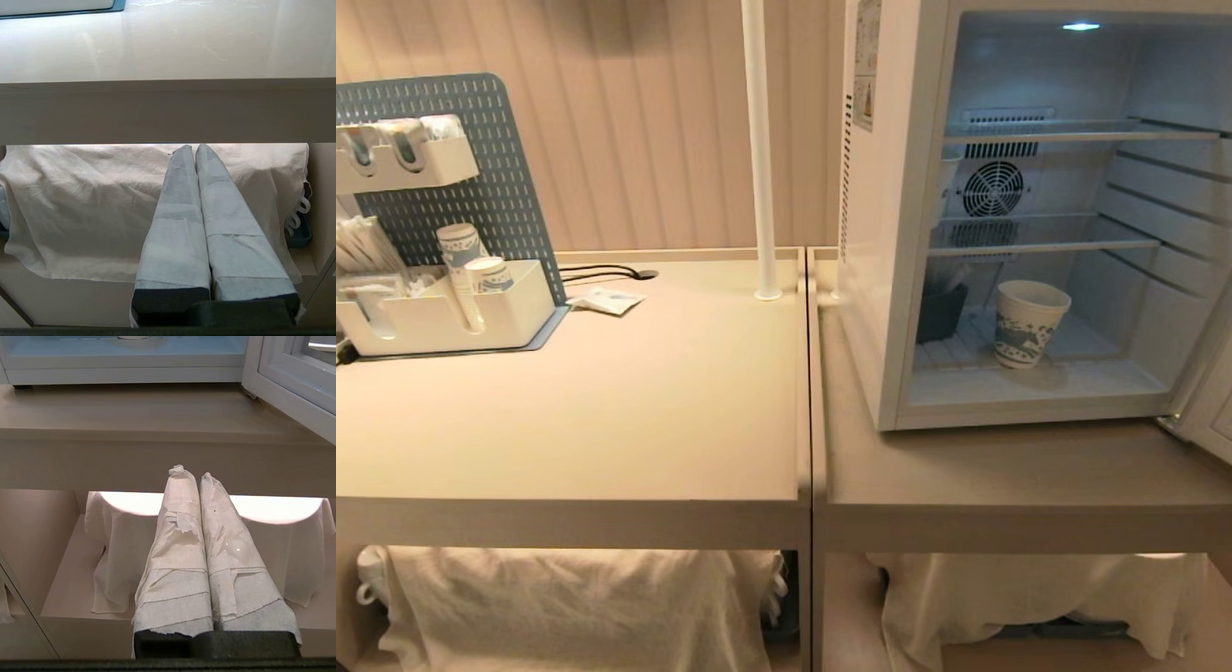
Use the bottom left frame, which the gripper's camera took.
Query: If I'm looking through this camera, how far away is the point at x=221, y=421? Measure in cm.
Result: 37.2
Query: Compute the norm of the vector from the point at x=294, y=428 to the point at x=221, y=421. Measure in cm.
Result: 8.6
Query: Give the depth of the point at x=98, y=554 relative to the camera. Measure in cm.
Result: 83.7
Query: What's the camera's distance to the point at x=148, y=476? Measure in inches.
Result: 16.0
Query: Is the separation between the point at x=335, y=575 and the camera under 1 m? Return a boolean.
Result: true
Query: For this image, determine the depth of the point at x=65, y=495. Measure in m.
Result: 0.841
